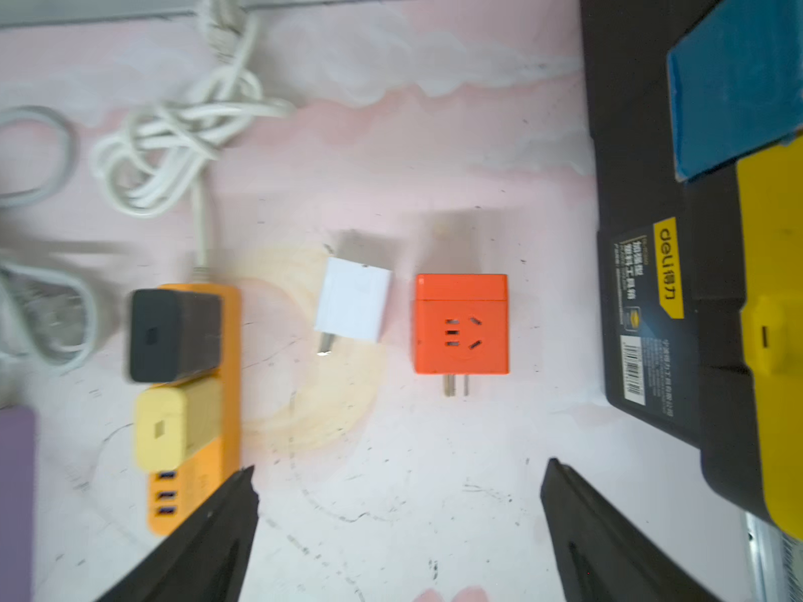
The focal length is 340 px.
Determine the left-right offset of the white plug at pixel [352, 308] from the fingertips.

My estimate is 0.034 metres to the left.

State the lateral offset of the orange cube plug at pixel [462, 323] with respect to the gripper tips.

About 0.040 metres to the right, I think.

Quick one: lateral offset from the jaws to the black plug at pixel [172, 334]?

Around 0.126 metres to the left.

If the gripper moves 0.2 metres in the direction it points, is it still short of the black plug at pixel [172, 334], or not?

no

Does the yellow plug at pixel [178, 423] lie left or right of the jaws?

Left, I think.

How far is the yellow plug at pixel [178, 423] from where the picture was taken?

Maybe 0.193 metres.

